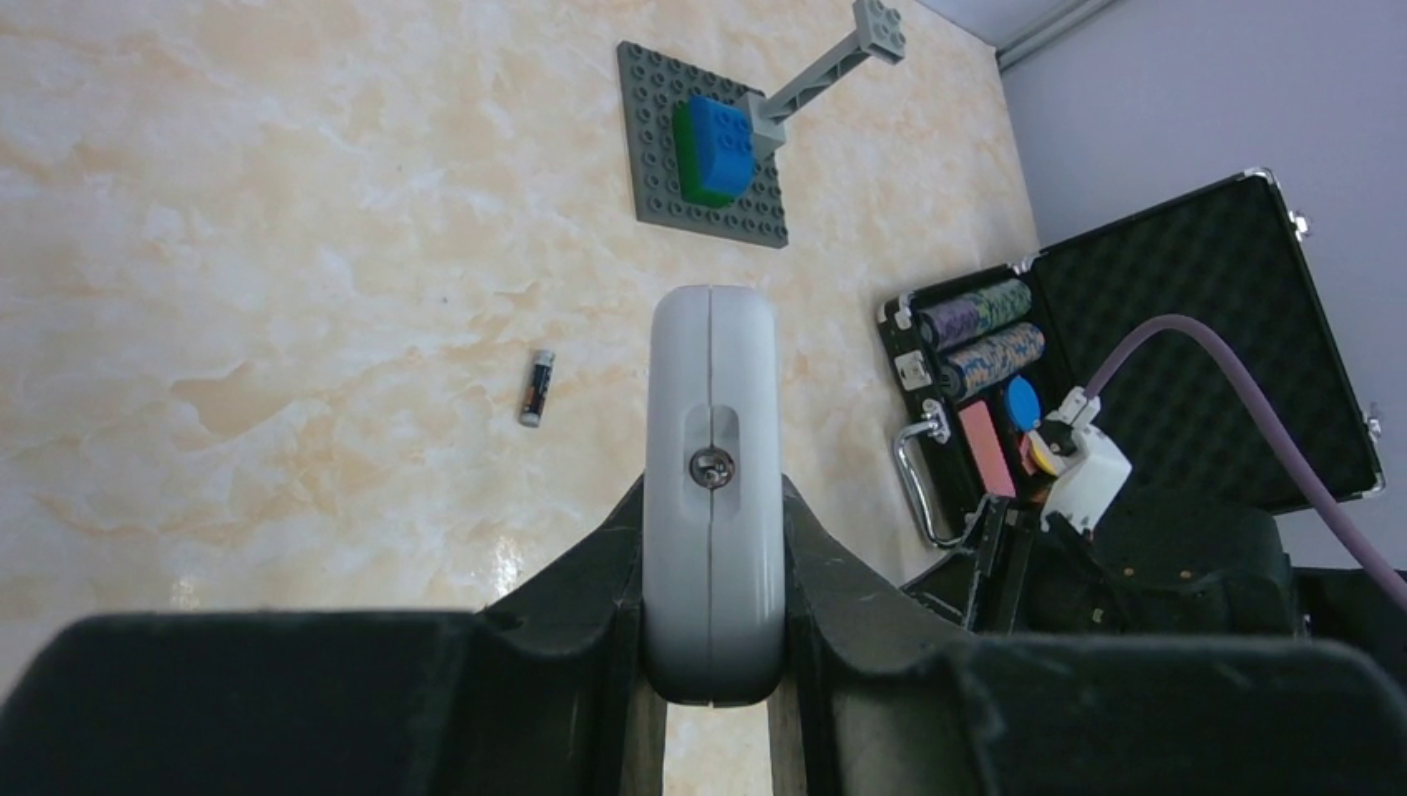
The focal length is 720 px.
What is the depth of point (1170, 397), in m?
0.67
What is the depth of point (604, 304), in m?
0.43
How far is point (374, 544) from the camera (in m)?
0.32
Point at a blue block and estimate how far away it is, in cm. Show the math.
Location: (720, 123)
Endpoints: (717, 102), (730, 195)
Span in the image = sqrt((730 - 717)^2 + (195 - 102)^2) = 94 px
Real span ≈ 5.9 cm
Distance from the camera = focal length * real span / span in the image = 720 * 5.9 / 94 = 45.2 cm
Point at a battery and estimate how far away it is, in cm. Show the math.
Location: (545, 357)
Endpoints: (528, 426), (546, 351)
Span in the image = sqrt((546 - 528)^2 + (426 - 351)^2) = 77 px
Real span ≈ 4.3 cm
Distance from the camera = focal length * real span / span in the image = 720 * 4.3 / 77 = 40.2 cm
